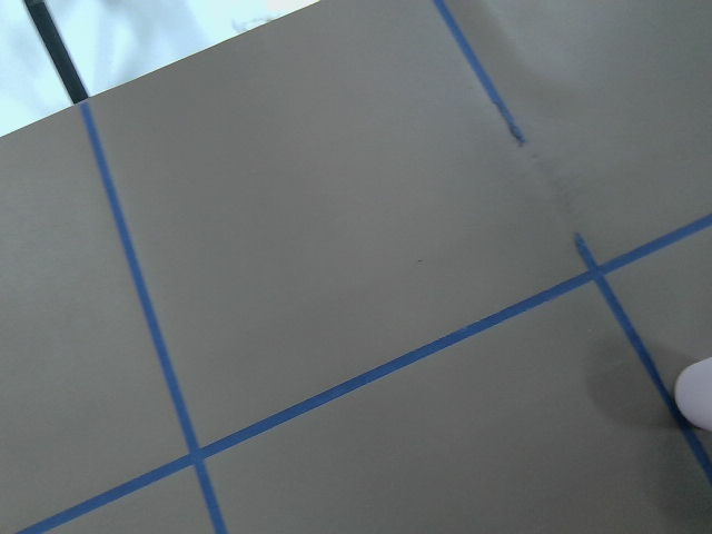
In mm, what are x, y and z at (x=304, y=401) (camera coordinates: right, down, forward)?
(-48, 120, 474)

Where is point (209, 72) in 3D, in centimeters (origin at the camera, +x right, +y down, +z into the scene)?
(-16.0, -21.5, 56.5)

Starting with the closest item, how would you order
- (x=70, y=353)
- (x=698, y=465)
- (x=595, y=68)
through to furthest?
(x=698, y=465) → (x=70, y=353) → (x=595, y=68)

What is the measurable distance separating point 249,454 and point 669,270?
1.381 feet

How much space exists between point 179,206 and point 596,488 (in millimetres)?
469

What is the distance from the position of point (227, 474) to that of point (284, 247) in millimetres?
215

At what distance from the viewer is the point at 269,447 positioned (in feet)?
1.53

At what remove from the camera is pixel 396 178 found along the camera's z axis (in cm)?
52.0

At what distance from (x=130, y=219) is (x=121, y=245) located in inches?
1.10

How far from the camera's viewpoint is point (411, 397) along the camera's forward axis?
468 mm

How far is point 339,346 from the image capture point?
484 mm

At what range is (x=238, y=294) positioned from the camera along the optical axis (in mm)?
502

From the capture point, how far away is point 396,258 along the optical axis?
0.50 meters

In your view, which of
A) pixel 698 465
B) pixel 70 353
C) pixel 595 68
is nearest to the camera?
pixel 698 465

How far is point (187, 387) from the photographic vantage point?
48.4 centimetres

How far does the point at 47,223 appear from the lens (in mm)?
533

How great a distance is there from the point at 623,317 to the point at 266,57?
449mm

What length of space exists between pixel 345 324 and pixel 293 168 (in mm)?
170

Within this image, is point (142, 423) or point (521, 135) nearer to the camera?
point (142, 423)

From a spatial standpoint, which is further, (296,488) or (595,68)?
(595,68)

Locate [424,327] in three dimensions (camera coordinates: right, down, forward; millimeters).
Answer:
(63, 54, 483)

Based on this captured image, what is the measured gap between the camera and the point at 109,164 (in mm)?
546

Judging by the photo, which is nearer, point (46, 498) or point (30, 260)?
point (46, 498)
